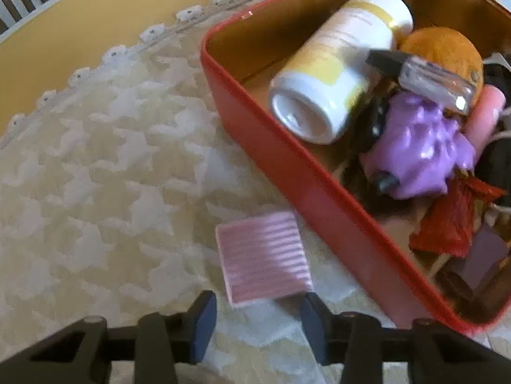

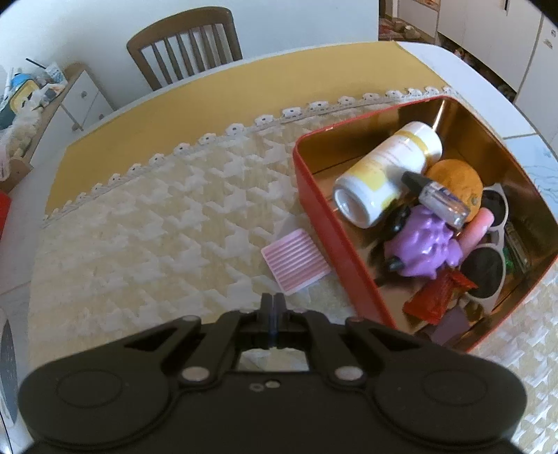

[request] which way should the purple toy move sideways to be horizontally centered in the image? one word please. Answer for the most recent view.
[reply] left
